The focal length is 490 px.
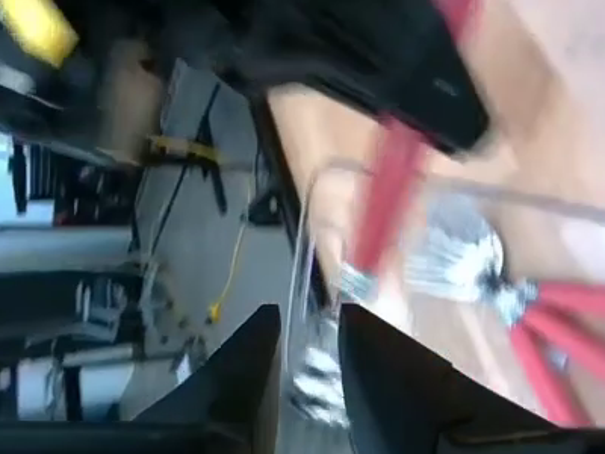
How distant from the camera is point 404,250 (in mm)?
410

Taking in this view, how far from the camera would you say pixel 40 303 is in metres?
3.821

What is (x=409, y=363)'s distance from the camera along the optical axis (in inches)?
3.00

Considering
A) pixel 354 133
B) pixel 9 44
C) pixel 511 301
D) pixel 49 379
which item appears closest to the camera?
pixel 9 44

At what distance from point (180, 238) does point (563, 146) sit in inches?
145.79

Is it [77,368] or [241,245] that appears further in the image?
[77,368]

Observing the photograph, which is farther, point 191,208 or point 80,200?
point 191,208

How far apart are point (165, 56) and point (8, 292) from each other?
4.389 meters

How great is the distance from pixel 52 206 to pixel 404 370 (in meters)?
2.693

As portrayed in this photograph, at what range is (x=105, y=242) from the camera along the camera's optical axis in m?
4.707

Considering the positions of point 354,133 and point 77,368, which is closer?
point 354,133

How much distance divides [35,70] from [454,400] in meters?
0.123

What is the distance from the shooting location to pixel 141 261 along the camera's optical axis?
457.0 centimetres

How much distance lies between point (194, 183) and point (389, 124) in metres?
3.500

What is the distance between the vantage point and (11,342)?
11.438ft

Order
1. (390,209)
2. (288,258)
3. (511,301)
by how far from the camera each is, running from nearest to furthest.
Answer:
(390,209), (511,301), (288,258)

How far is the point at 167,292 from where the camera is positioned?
421.4 cm

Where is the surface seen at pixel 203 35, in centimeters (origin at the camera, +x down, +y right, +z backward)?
(-5.4, -2.8, -13.6)

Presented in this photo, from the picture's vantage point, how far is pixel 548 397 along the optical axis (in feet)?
0.959

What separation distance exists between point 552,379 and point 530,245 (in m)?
0.079

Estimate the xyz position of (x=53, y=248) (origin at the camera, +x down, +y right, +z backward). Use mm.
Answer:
(205, -2342, -4402)

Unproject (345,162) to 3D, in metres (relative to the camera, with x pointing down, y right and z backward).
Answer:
(-0.062, 0.040, -0.484)

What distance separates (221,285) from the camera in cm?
310.4
